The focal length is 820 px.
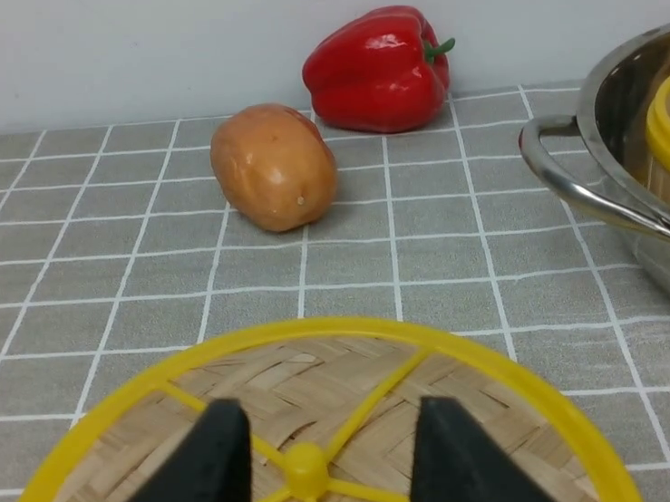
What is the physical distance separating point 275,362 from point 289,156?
4.97 inches

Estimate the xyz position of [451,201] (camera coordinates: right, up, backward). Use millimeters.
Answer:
(64, 27, -453)

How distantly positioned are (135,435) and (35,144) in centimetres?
31.9

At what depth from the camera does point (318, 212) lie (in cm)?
43.1

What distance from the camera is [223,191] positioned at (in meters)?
0.443

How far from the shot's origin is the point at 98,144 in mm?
553

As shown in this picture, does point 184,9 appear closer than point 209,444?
No

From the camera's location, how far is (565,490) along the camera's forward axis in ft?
0.890

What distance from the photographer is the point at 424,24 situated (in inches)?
19.78

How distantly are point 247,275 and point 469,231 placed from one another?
0.117 meters

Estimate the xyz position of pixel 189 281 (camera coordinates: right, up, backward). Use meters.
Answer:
(-0.074, -0.016, -0.415)

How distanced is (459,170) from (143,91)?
9.15 inches

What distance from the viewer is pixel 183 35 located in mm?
540

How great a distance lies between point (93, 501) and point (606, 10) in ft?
1.403

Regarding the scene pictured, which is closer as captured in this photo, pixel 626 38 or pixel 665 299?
pixel 665 299

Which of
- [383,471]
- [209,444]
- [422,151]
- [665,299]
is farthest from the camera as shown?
[422,151]

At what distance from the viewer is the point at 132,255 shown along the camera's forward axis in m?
0.441

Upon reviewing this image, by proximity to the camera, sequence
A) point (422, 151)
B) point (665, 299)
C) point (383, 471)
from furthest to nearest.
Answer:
point (422, 151) → point (665, 299) → point (383, 471)

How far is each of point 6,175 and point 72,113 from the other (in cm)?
7.3

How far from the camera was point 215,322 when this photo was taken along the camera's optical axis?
387 millimetres

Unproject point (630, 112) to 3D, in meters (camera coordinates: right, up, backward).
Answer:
(0.150, 0.070, -0.420)

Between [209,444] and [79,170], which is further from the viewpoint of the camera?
[79,170]

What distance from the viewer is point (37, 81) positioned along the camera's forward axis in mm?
561
